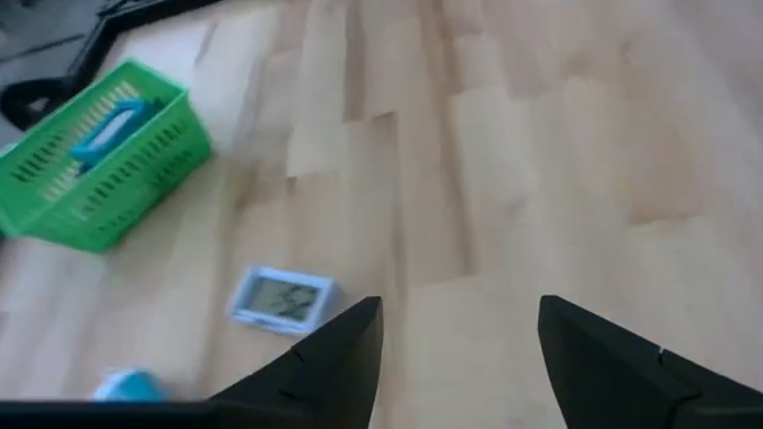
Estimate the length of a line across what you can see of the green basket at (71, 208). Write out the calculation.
Real size: about 15.0 cm
Edge pixels: (17, 236), (180, 87)
Size in the image = sqrt((180 - 17)^2 + (236 - 87)^2) = 221 px
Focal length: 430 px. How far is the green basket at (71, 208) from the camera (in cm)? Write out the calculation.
Distance from the camera = focal length * real size / size in the image = 430 * 15.0 / 221 = 29.2 cm
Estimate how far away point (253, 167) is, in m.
0.34
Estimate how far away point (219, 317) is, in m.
0.27
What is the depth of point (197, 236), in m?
0.31
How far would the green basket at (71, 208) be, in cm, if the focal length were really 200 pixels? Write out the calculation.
Distance from the camera = focal length * real size / size in the image = 200 * 15.0 / 221 = 13.6 cm
